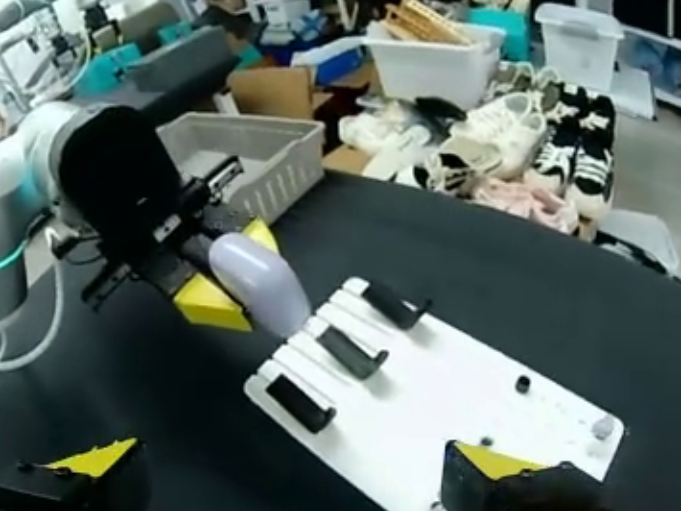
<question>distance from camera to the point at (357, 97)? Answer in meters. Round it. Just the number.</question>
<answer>2.0</answer>
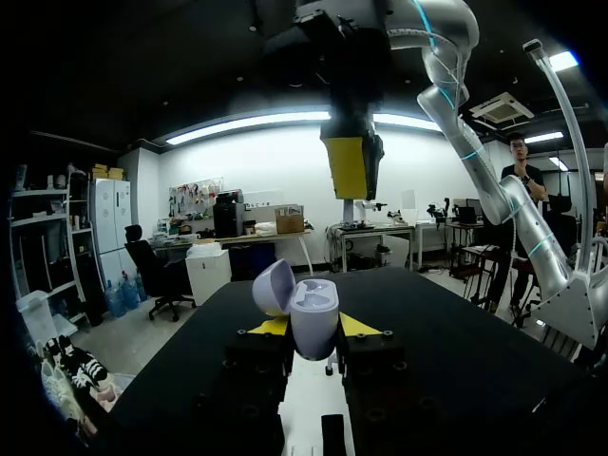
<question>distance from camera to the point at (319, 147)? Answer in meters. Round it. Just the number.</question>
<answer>3.0</answer>
